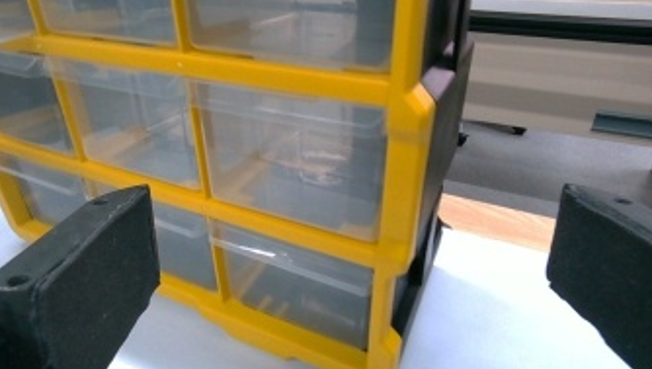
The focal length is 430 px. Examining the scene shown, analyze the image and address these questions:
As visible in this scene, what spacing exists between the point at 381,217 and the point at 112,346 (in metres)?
0.157

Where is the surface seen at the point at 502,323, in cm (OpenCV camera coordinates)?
(13.8, 10.8, 33.6)

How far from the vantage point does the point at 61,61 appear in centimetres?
26.9

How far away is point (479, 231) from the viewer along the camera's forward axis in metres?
0.454

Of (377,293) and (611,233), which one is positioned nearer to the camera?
(611,233)

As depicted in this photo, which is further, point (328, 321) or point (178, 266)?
point (178, 266)

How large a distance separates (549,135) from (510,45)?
0.857 m

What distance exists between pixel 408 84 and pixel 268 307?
204mm

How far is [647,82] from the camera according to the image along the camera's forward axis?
1.116 meters

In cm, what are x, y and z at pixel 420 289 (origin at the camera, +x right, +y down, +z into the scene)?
(6.7, 7.5, 30.6)

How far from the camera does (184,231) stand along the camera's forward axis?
0.943 feet

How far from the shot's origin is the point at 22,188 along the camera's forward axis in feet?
1.287

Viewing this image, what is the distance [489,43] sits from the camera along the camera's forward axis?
1.214 m

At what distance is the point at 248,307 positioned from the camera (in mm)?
320

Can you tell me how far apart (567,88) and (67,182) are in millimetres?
1266

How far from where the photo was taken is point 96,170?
311mm

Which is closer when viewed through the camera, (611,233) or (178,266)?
(611,233)

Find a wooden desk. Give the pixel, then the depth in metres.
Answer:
(606, 36), 0.854 metres
